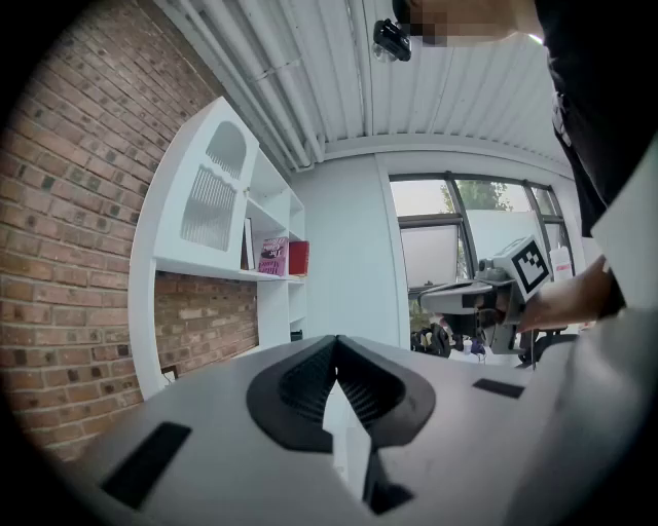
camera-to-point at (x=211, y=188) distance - 0.4m
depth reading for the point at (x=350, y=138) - 1.6m
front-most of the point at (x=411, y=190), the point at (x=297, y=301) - The point at (x=297, y=301)
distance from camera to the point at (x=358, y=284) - 1.4m
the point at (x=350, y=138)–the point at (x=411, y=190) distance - 1.0m
